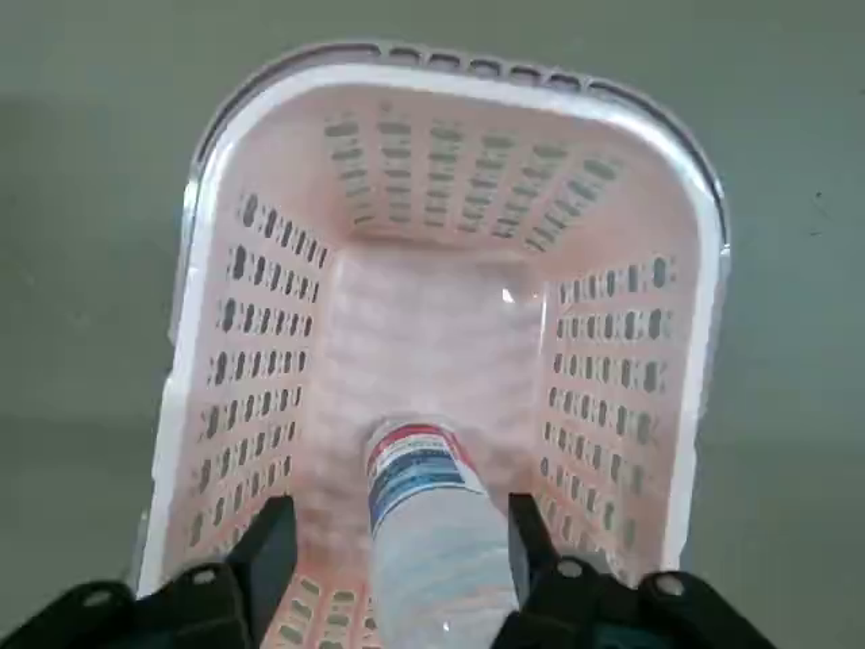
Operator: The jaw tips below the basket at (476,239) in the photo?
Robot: yes
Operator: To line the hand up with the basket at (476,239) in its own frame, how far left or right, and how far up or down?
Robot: right 3.5cm, up 8.9cm
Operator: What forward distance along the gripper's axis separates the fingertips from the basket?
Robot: approximately 19.7cm
